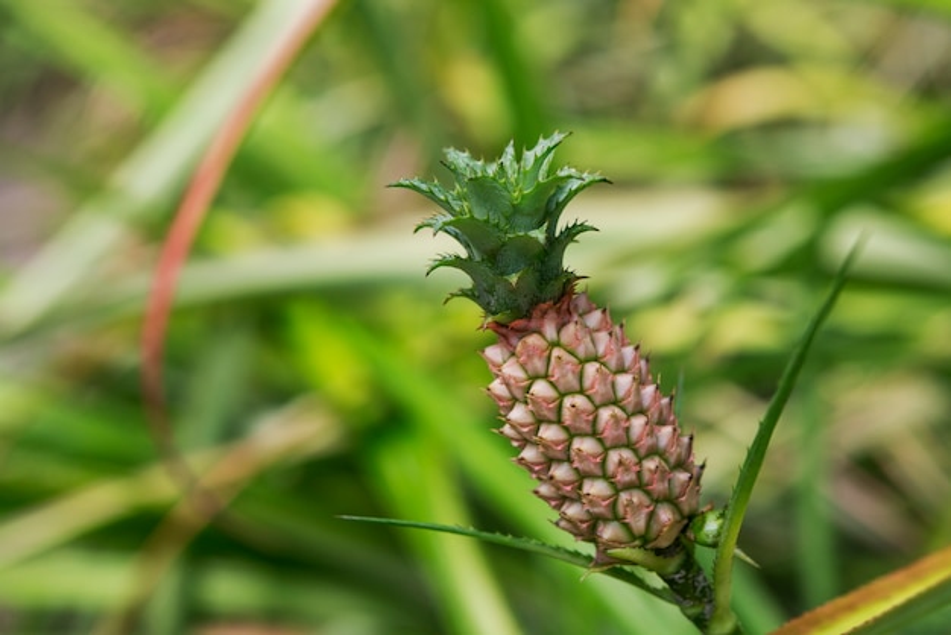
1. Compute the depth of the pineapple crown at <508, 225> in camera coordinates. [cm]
about 59.9 cm
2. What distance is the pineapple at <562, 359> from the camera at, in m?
about 0.608 m
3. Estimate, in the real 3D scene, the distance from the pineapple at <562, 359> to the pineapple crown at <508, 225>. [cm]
about 5.0 cm
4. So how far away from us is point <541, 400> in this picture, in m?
about 0.610 m
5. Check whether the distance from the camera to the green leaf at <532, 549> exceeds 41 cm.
yep
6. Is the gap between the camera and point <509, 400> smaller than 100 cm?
yep
